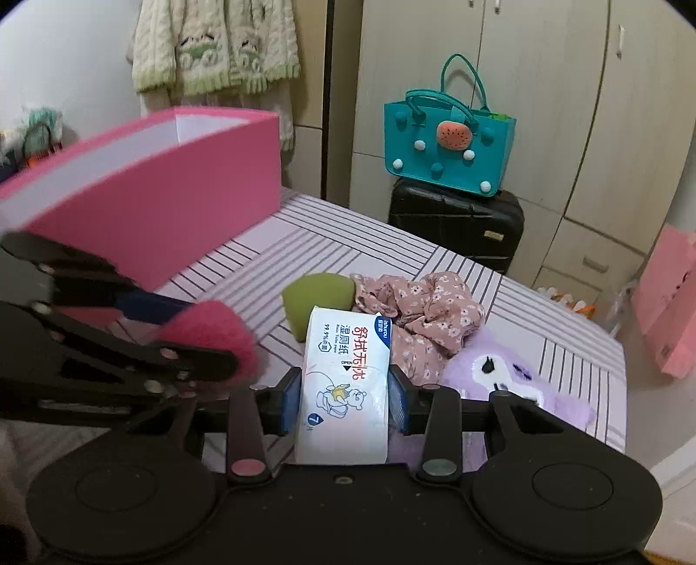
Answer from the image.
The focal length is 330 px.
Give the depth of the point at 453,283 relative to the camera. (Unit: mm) 195 millimetres
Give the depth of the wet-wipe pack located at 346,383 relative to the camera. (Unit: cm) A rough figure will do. 14 centimetres
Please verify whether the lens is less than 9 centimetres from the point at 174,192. no
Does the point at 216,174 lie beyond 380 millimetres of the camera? no
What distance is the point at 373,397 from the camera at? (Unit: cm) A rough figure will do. 14 centimetres
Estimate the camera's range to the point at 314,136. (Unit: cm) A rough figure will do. 110 centimetres
